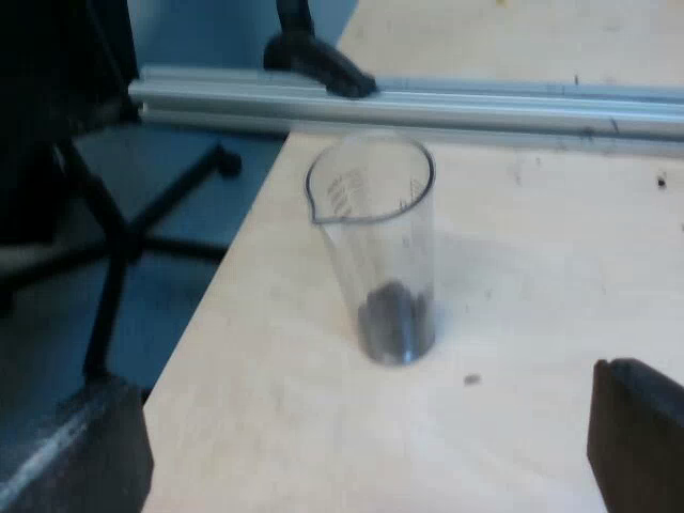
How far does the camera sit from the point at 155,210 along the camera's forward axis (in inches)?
55.76

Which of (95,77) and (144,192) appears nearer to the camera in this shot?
(95,77)

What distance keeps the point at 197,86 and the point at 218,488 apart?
0.286m

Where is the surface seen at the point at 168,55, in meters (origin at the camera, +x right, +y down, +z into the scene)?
(-0.358, -0.428, 1.283)

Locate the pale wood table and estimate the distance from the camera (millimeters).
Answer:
(534, 278), 347 millimeters

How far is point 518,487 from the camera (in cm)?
27.9

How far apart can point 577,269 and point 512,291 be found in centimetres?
3.7

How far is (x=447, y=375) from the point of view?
0.317m

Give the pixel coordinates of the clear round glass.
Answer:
[374, 246]

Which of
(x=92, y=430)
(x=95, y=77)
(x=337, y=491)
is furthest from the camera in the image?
(x=95, y=77)

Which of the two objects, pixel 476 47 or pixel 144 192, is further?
pixel 144 192

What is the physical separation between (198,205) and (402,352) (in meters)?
1.279

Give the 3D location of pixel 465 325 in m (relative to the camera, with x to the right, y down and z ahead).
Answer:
(0.059, 0.027, 0.334)

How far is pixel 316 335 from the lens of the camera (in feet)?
1.126

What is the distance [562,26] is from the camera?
487 millimetres

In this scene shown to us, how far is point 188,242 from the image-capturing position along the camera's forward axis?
1404 millimetres

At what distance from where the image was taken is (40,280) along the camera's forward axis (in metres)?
1.381

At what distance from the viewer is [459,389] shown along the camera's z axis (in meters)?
0.312

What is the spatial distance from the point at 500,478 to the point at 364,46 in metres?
0.352
